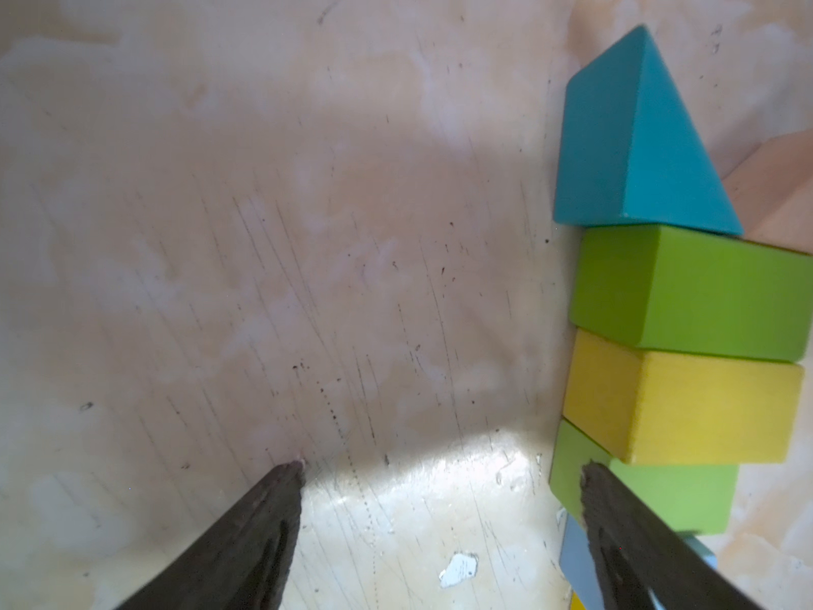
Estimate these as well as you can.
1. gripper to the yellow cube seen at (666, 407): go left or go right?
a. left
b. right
b. right
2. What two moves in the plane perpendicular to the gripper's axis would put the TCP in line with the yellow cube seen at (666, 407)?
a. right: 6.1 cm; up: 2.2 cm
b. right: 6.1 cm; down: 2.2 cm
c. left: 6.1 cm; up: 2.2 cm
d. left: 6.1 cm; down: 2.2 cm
a. right: 6.1 cm; up: 2.2 cm
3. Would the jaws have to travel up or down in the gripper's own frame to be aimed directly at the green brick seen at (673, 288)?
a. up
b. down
a. up
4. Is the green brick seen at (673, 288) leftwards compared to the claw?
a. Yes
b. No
b. No
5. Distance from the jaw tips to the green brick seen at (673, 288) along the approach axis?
1.5 cm
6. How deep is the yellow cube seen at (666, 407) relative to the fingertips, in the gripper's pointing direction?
0.5 cm
